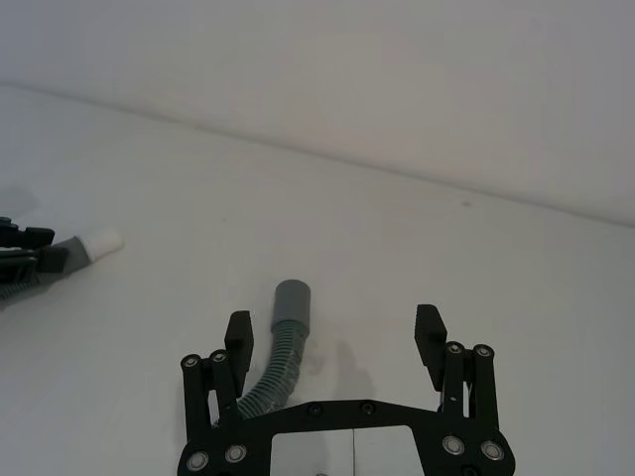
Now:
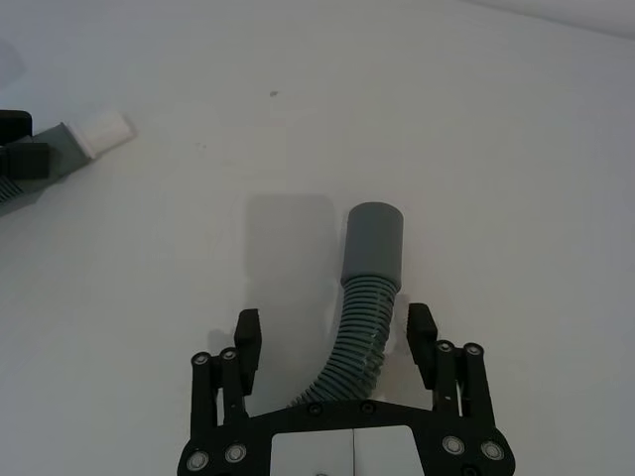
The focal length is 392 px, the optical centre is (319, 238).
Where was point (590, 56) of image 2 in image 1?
[425, 197]
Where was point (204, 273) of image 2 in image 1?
[177, 330]
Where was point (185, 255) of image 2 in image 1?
[162, 320]
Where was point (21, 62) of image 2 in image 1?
[34, 199]
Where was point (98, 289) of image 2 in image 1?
[97, 345]
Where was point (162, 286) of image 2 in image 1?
[146, 340]
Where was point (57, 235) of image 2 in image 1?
[64, 311]
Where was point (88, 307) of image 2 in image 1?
[90, 357]
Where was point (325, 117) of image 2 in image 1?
[260, 234]
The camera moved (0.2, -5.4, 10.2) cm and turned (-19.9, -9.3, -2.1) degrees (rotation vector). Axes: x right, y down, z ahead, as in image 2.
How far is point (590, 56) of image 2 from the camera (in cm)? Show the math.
Same point in image 1: (425, 197)
Lens distortion: small
With the camera's turn undone = (425, 197) rotated by (19.9, 9.3, 2.1) degrees = (518, 46)
Disparity in x = 518 - 590 = -72 px
Pixels from centre = 518 - 319 = 199 px
Depth = (focal length * move right - pixels from centre * move ahead) / disparity = (392 * 0.2 - 199 * 10.2) / (-72) = (78.4 - 2029.8) / (-72) = -1951.4 / (-72) = 27.1 cm
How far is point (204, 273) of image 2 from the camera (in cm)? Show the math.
Same point in image 1: (177, 330)
Lens distortion: small
With the camera's turn undone = (177, 330) rotated by (19.9, 9.3, 2.1) degrees = (247, 187)
Disparity in y = 187 - 273 = -86 px
Pixels from centre = 187 - 238 = -51 px
Depth = (focal length * move down - pixels from centre * move ahead) / disparity = (392 * (-5.4) - (-51) * 10.2) / (-86) = (-2116.8 - (-520.2)) / (-86) = -1596.6 / (-86) = 18.6 cm
